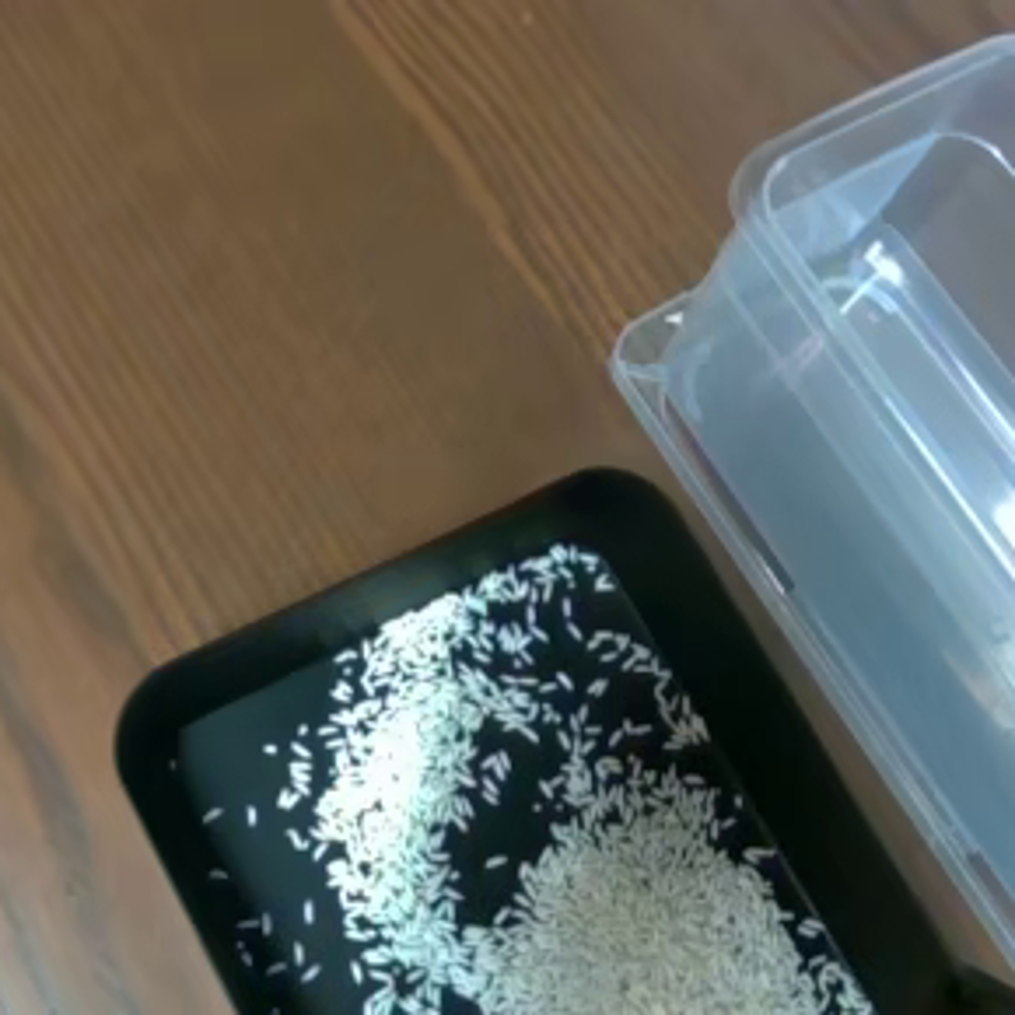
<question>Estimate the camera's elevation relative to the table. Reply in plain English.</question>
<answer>It's 35.2 cm up.</answer>
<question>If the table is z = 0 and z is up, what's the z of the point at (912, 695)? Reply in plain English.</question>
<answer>It's 2.1 cm up.</answer>
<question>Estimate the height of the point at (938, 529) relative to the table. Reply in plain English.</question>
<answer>It's 8.3 cm up.</answer>
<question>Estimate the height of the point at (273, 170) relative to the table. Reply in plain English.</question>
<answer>It's 0.0 cm up.</answer>
